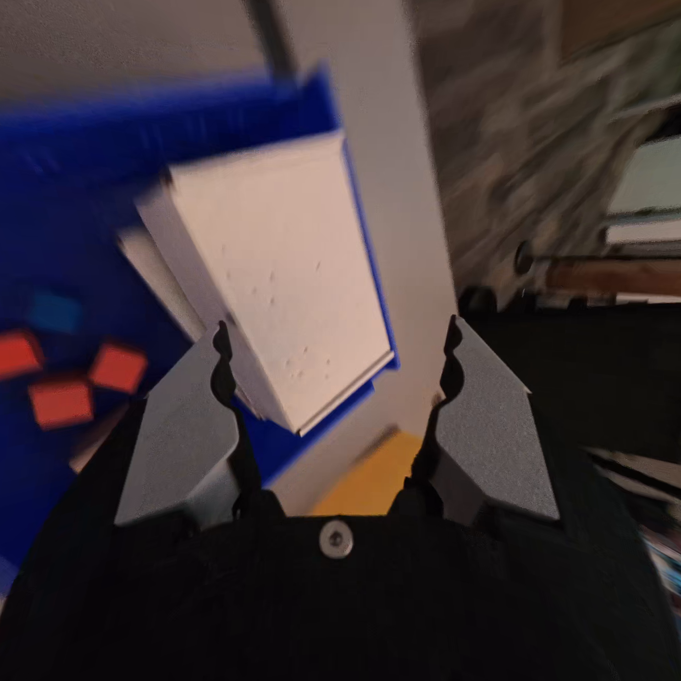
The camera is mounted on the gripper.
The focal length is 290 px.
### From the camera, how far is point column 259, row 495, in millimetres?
~61 mm

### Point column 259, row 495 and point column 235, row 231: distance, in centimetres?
~12.4 cm

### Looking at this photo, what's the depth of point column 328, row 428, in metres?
~0.224 m

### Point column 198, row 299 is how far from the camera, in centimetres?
~16.9 cm

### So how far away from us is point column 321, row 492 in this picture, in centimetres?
~37.6 cm

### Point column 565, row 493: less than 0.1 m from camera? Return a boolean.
True

